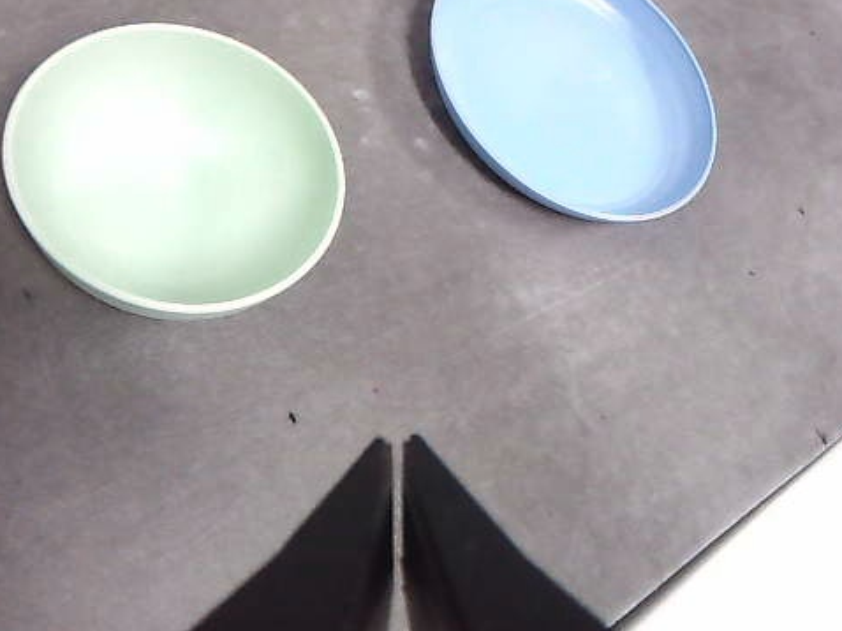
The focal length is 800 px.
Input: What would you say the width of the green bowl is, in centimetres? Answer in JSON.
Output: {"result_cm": 13.3}
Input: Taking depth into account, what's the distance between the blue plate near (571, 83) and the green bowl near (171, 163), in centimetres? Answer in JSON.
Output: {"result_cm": 26.7}
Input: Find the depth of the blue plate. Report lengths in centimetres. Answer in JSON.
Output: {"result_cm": 51.7}
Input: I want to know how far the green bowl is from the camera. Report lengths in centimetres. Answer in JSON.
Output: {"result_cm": 38.1}
